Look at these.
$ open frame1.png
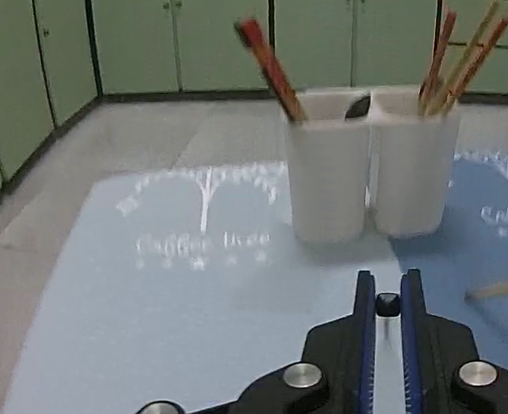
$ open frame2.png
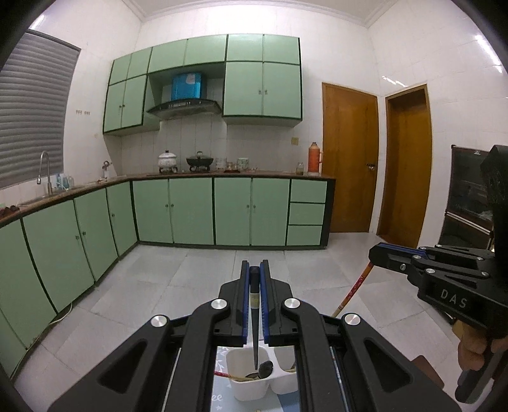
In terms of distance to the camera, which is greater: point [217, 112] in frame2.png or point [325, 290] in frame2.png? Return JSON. {"result": "point [217, 112] in frame2.png"}
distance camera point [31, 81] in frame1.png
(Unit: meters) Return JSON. {"result_m": 1.72}
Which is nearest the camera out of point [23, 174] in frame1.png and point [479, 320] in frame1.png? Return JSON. {"result": "point [479, 320] in frame1.png"}
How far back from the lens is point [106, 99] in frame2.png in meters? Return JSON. {"result_m": 1.55}
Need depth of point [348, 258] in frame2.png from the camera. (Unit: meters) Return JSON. {"result_m": 1.81}
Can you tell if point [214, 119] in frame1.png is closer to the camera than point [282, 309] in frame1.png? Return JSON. {"result": false}
